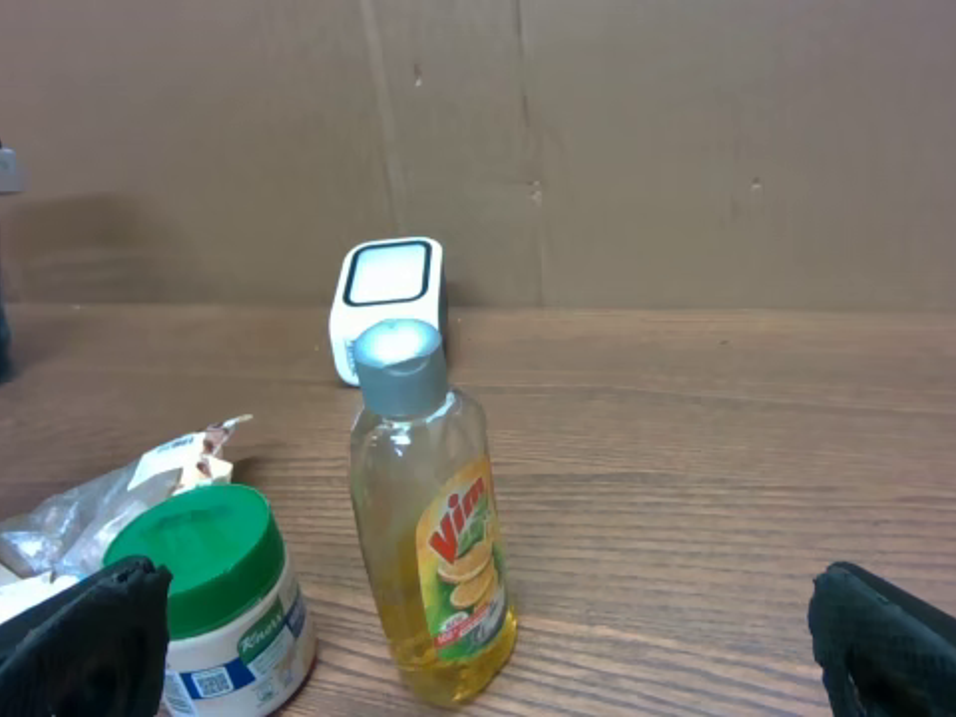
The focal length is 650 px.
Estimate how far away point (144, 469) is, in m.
0.392
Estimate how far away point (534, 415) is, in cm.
47.1
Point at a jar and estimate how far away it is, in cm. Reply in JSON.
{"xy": [241, 634], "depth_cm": 25.2}
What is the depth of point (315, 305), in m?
0.726
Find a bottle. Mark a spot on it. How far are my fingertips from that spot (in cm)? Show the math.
Where the fingertips would meet: pixel (502, 592), depth: about 9.5 cm
Bottle: pixel (423, 498), depth: about 22.7 cm
Ahead = object depth - fingertip depth = 22.7 - 9.5 = 13.2 cm
Right of the fingertips: about -2.8 cm
Down from the fingertips: about 1.5 cm
Distance = sqrt(ahead^2 + right^2 + down^2) = sqrt(13.2^2 + (-2.8)^2 + 1.5^2) = 13.6 cm
